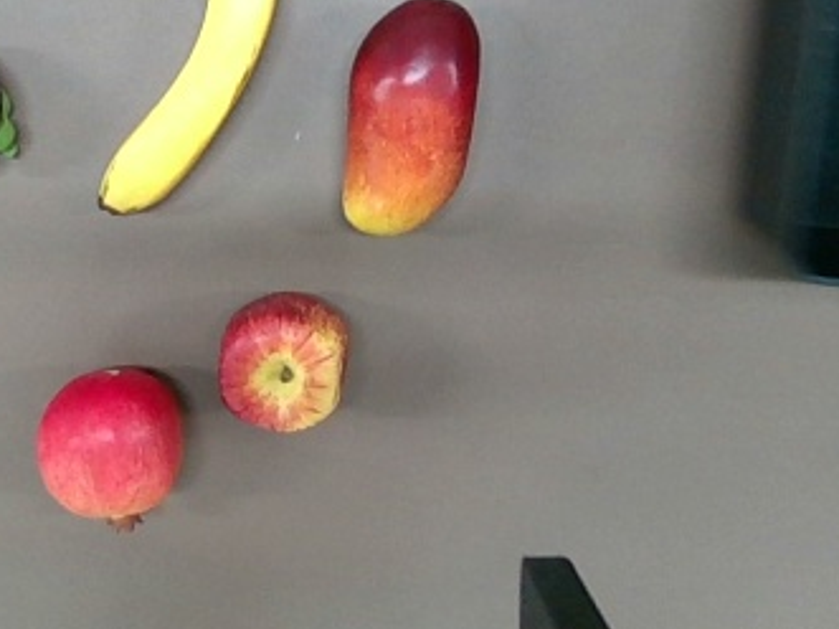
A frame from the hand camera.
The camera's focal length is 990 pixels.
How far away is the red mango at (411,84) from the hand's fingertips? Report lengths in metres. A rough figure will do.
~0.33 m.
Given the gripper's current pointing direction, how far ahead of the fingertips is the red-and-yellow apple at (282,351)? Report lengths in metres. A rough figure will do.
~0.32 m.
